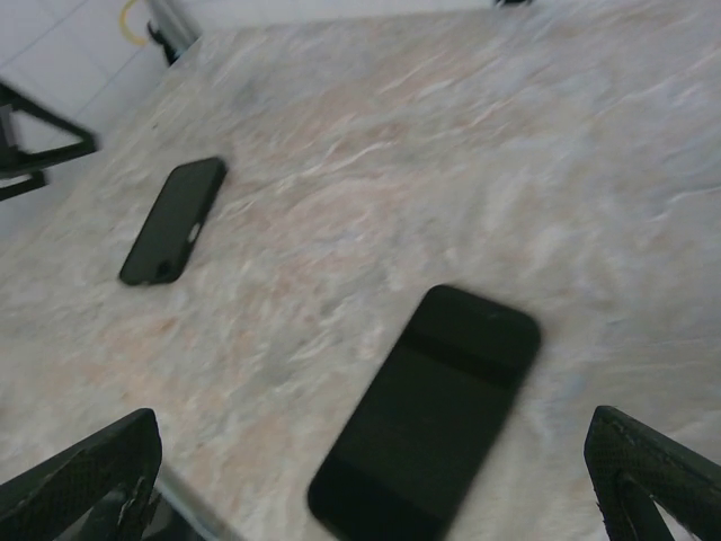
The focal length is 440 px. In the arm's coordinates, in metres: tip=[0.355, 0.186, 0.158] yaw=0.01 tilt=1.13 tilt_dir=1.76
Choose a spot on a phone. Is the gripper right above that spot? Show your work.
Phone: pixel (394, 478)
Where the gripper would land: (486, 522)
Gap right in the picture ≈ -0.041 m
Gap up in the picture ≈ 0.020 m
Picture right, in the arm's axes = (cos(yaw), sin(yaw)) = (cos(0.01), sin(0.01)) = (1.000, 0.010)
Picture up, in the arm's axes = (-sin(yaw), cos(yaw)) = (-0.010, 1.000)
Move = gap right × picture right + gap up × picture up = -0.041 × (1.000, 0.010) + 0.020 × (-0.010, 1.000) = (-0.041, 0.020) m
Target = tip + move = (0.355, 0.186) + (-0.041, 0.020) = (0.314, 0.206) m
Length of the move = √((-0.041)² + 0.020²) = 0.046 m
Lined up (within 0.02 m)? 0.046 ≥ 0.02, so no
